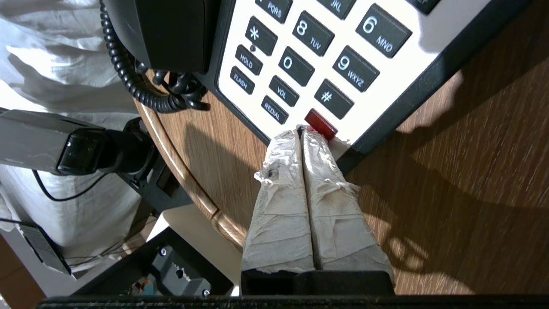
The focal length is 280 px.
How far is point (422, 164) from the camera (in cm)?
13.3
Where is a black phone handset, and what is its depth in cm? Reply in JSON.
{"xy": [185, 89], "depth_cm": 16.4}
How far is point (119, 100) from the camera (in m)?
0.571
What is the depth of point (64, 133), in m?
0.421
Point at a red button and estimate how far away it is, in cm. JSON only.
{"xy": [315, 120], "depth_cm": 11.5}
